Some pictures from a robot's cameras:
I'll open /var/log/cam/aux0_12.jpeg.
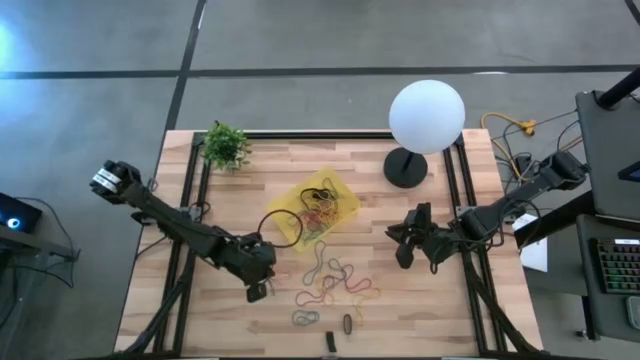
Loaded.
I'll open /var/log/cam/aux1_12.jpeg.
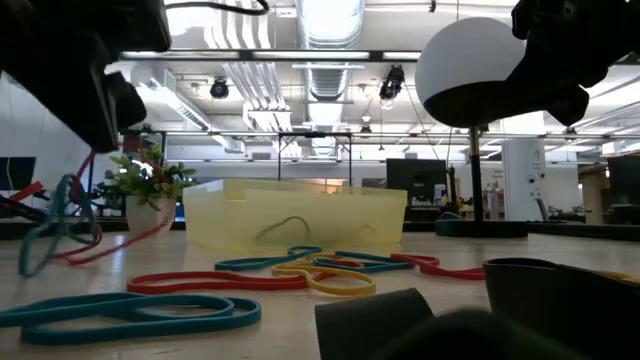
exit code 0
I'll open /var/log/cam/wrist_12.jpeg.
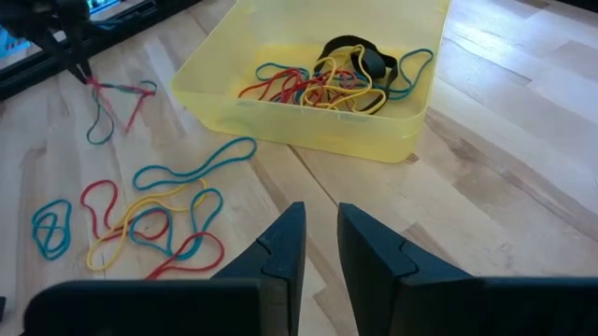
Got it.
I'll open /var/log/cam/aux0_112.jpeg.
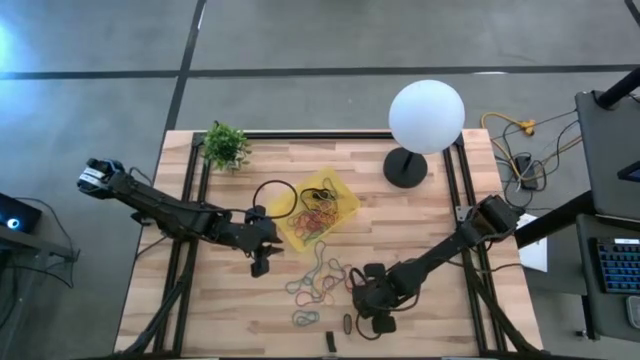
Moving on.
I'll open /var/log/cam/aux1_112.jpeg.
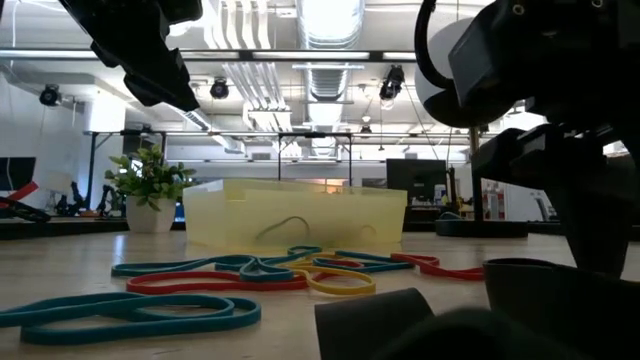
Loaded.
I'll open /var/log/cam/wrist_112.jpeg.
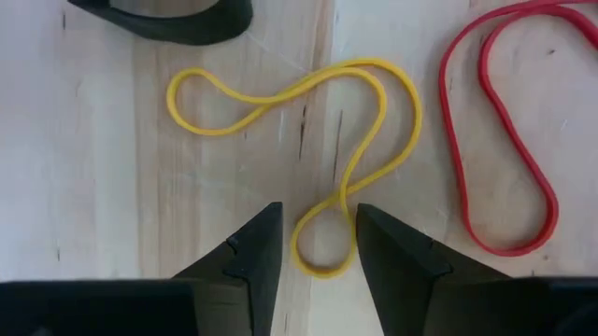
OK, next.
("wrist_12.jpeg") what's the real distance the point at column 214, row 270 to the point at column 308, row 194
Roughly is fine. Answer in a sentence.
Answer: That's roughly 10 cm.
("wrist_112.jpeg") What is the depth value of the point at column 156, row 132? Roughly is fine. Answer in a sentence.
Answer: It's about 12 cm away.
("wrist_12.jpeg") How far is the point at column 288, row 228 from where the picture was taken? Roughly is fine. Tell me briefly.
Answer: Approximately 8 cm.
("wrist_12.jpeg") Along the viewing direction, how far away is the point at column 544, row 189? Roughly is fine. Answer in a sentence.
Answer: The point at column 544, row 189 sits about 23 cm away.
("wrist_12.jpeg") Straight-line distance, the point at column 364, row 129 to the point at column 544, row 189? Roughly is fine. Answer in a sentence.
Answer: The distance is about 15 cm.
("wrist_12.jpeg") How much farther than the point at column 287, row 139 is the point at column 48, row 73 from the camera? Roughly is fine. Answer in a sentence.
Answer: Depth difference is 22 cm.
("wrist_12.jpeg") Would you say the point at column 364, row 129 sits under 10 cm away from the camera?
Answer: no
